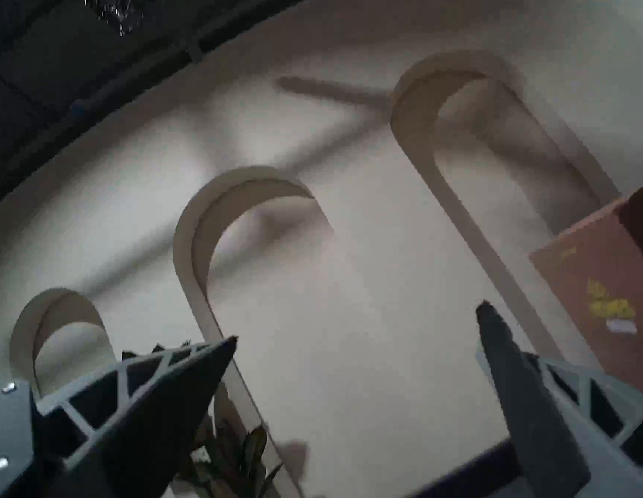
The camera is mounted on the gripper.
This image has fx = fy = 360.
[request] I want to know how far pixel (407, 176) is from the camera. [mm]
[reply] Maybe 1708 millimeters.
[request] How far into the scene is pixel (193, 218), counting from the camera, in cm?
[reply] 200.5 centimeters, roughly.
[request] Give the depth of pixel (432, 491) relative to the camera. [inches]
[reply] The camera is 18.2 inches from pixel (432, 491).
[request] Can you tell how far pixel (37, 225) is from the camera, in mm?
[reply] Around 2086 millimeters.
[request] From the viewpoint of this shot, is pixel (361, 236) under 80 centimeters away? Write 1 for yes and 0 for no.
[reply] 0
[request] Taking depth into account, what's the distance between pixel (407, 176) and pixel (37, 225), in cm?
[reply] 219.4 centimeters
